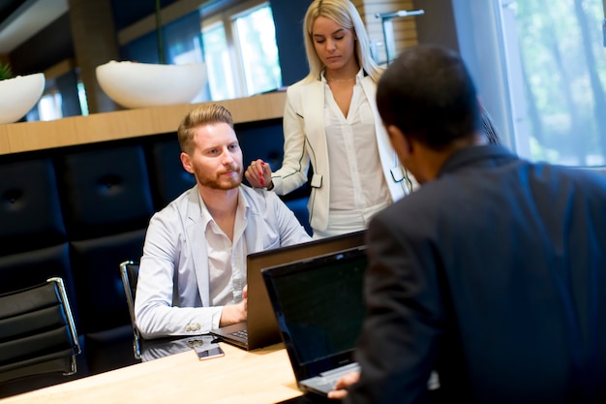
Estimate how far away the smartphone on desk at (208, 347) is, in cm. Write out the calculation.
Opposite edges: (193, 350), (217, 338)
Physical span ~ 6.6 cm
Span in the image = sqrt((217 - 193)**2 + (350 - 338)**2) = 27 px
Focal length ~ 790 px
Depth = focal length * physical span / span in the image = 790 * 6.6 / 27 = 193.1 cm
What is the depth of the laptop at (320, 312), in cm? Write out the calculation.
Opposite edges: (325, 255), (325, 397)
Physical span ~ 29.0 cm
Span in the image = 397 - 255 = 142 px
Depth = focal length * physical span / span in the image = 790 * 29.0 / 142 = 161.3 cm
